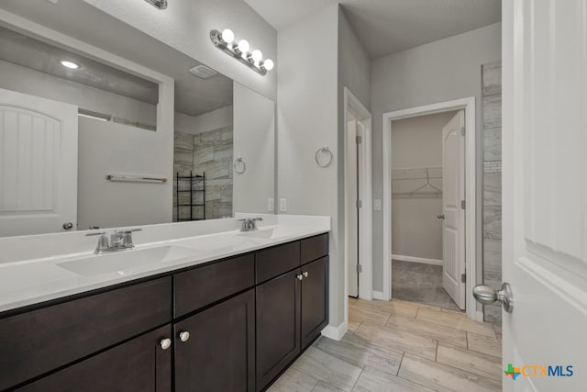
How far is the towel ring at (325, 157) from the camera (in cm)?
212.5
